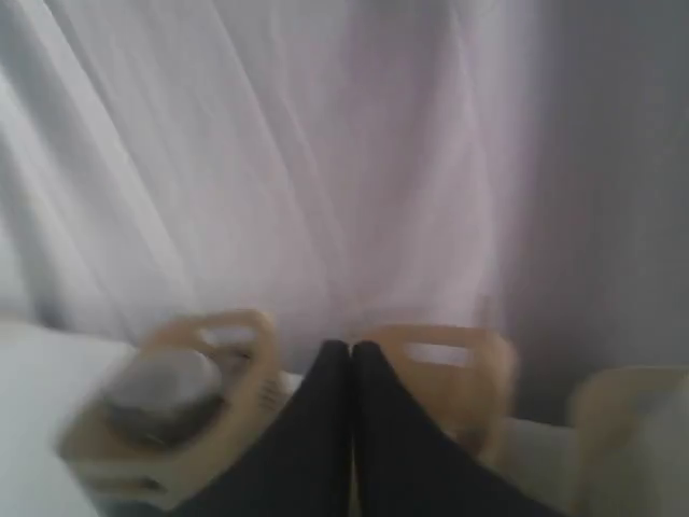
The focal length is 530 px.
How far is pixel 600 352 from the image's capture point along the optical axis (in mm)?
575

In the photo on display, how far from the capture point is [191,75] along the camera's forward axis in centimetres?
60.8

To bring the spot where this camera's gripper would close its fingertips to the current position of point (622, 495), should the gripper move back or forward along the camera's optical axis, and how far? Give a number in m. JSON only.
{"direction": "forward", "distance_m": 0.300}

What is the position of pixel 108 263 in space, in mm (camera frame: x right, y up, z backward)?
(-363, -43, -825)

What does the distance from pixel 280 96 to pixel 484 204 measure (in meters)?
0.250

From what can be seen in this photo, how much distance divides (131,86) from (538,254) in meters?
0.508

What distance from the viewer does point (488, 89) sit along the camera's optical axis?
498 mm

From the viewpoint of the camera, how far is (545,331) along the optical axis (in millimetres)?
589

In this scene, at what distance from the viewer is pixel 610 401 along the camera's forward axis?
43.5cm

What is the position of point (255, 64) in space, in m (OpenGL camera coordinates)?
(-0.094, 0.185, -0.574)

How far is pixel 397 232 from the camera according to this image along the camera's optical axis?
615mm

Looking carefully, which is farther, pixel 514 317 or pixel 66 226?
pixel 66 226

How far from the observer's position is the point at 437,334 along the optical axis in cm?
55.6

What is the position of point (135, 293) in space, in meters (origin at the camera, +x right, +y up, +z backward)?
(-0.331, -0.092, -0.849)

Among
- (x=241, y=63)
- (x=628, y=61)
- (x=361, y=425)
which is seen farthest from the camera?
(x=241, y=63)

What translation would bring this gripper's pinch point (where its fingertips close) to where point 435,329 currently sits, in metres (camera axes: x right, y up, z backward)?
(0.098, -0.066, -0.438)

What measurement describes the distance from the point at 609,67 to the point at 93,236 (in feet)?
2.336

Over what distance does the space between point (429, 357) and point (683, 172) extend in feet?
0.978

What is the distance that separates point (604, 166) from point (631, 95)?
6.6 cm

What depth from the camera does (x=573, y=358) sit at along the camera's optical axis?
0.590 metres

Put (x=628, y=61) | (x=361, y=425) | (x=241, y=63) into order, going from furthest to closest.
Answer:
(x=241, y=63) > (x=628, y=61) > (x=361, y=425)

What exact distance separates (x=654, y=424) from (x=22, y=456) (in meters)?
0.727

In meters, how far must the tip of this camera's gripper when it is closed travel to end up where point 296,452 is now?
0.047

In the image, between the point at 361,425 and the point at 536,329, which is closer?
the point at 361,425

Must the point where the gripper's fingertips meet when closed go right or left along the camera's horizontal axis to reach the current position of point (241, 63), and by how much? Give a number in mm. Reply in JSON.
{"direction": "left", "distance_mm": 110}

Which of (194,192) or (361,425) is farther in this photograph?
(194,192)

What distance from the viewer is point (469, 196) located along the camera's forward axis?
1.837ft
